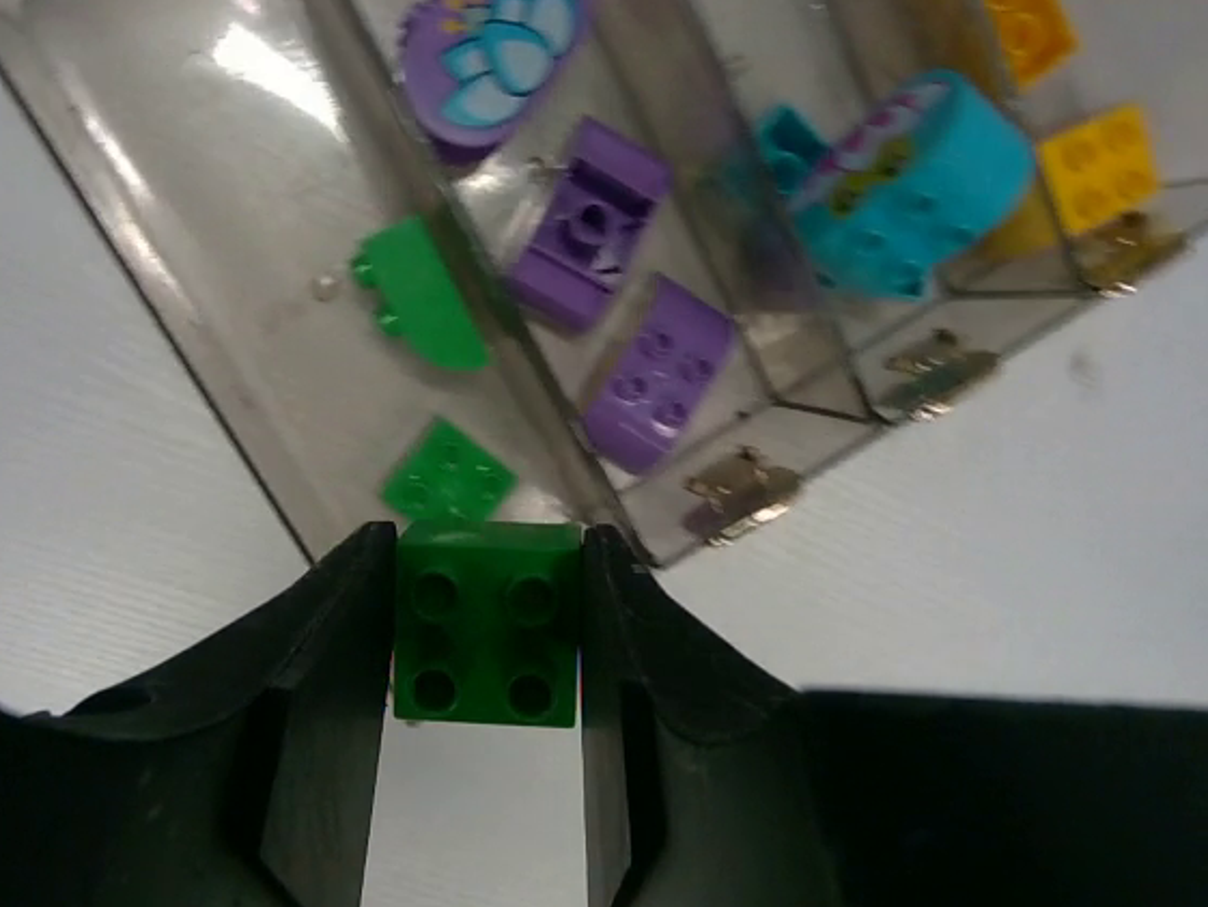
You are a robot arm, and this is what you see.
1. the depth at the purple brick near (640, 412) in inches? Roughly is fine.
10
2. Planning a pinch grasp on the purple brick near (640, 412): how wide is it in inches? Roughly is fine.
1
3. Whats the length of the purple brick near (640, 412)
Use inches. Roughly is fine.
2
